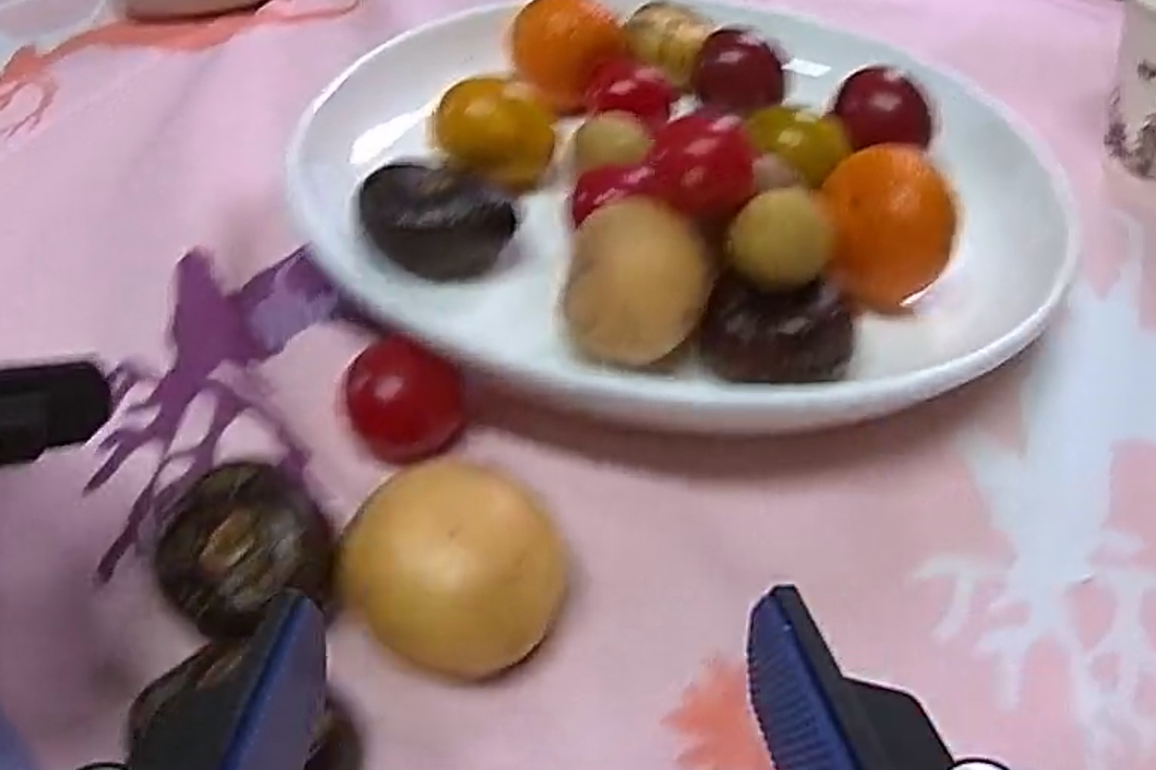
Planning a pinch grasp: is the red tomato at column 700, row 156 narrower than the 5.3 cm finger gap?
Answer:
yes
